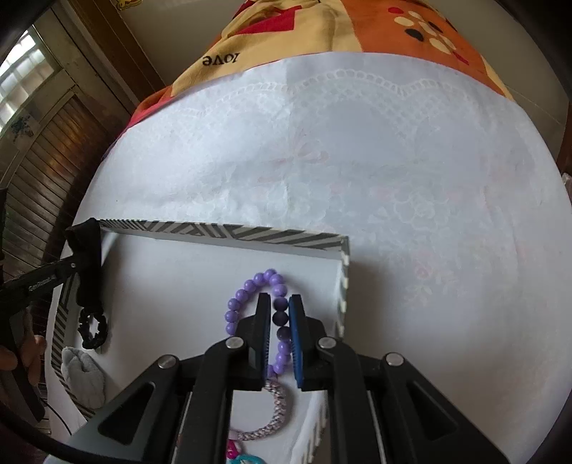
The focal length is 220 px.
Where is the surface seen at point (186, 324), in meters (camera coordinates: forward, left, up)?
(0.159, 0.073, -0.065)

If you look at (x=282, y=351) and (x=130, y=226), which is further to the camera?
(x=130, y=226)

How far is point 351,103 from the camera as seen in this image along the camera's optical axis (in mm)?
159

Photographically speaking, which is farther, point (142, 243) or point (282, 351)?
point (142, 243)

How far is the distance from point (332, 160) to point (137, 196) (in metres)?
0.238

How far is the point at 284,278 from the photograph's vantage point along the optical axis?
15.4 centimetres

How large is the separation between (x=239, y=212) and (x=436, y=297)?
172mm

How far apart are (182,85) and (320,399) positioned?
14.98 inches

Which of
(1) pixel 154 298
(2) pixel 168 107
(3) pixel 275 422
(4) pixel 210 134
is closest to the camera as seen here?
(3) pixel 275 422

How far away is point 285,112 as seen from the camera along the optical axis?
0.177 meters

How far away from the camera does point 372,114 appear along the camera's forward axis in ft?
0.510

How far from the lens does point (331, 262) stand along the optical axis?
0.490ft

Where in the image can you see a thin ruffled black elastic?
(93, 327)

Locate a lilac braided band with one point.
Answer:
[277,410]

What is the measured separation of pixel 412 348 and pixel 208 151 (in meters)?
0.246

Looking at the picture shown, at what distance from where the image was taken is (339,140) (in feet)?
0.543

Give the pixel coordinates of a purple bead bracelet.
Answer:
(237, 303)

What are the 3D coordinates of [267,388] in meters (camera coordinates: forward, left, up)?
(0.123, 0.005, -0.096)

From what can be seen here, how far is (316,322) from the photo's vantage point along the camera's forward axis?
0.097m

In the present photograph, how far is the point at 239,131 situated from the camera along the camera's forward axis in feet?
0.635
